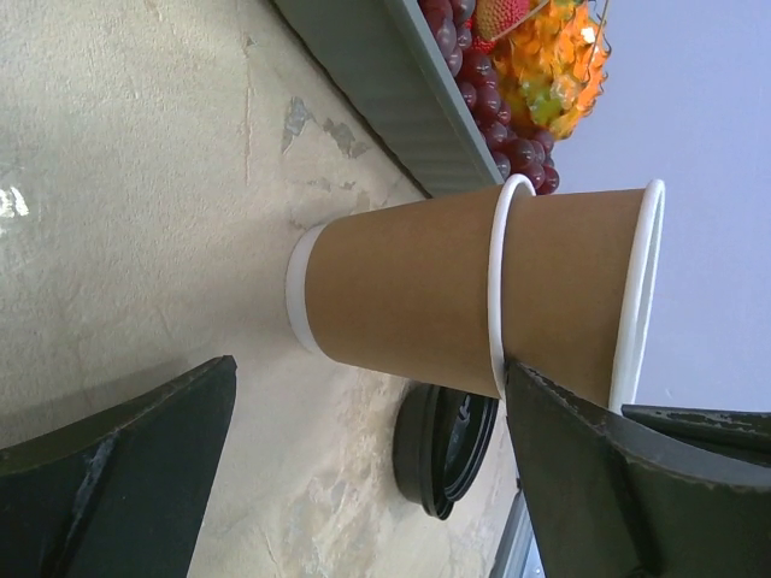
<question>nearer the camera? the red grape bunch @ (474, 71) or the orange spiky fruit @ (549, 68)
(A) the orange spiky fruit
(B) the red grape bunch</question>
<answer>B</answer>
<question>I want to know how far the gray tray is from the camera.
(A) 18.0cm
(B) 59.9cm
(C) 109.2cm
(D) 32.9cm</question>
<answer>A</answer>
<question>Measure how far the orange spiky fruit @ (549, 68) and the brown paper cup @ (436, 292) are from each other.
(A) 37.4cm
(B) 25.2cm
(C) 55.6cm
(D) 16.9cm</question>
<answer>B</answer>
